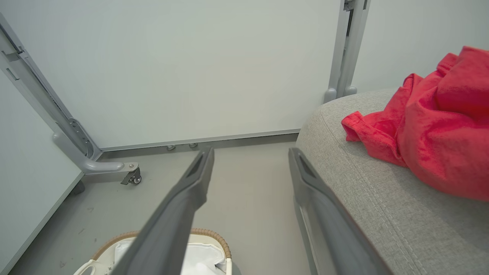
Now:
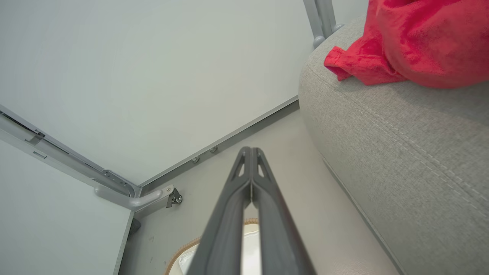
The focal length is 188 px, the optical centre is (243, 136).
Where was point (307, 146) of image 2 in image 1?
[283, 180]
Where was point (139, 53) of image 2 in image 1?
[167, 25]
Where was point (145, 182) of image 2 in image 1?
[109, 148]
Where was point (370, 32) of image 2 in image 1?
[390, 113]
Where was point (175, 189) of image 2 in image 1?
[138, 168]
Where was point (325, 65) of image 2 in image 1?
[342, 122]
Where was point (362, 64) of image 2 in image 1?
[375, 138]
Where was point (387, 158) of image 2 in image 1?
[367, 228]
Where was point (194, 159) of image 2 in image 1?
[169, 146]
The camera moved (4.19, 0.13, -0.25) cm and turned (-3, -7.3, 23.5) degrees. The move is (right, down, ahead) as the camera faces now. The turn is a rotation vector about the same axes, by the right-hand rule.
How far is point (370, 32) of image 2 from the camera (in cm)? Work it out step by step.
Same point in image 1: (390, 113)
Lens distortion: small
Without the rotation = (390, 113) rotated by (3, 7.3, -23.5) degrees = (408, 30)
Disparity in x = 408 - 370 = 38 px
Pixels from centre = 408 - 243 = 165 px
Depth = (focal length * move right - pixels from centre * move ahead) / disparity = (188 * 4.19 - 165 * (-0.25)) / 38 = (787.72 - (-41.25)) / 38 = 828.97 / 38 = 21.8 cm
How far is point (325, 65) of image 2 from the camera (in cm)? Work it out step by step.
Same point in image 1: (342, 122)
Lens distortion: small
Without the rotation = (342, 122) rotated by (3, 7.3, -23.5) degrees = (358, 64)
Disparity in x = 358 - 325 = 33 px
Pixels from centre = 358 - 243 = 115 px
Depth = (focal length * move right - pixels from centre * move ahead) / disparity = (188 * 4.19 - 115 * (-0.25)) / 33 = (787.72 - (-28.75)) / 33 = 816.47 / 33 = 24.7 cm
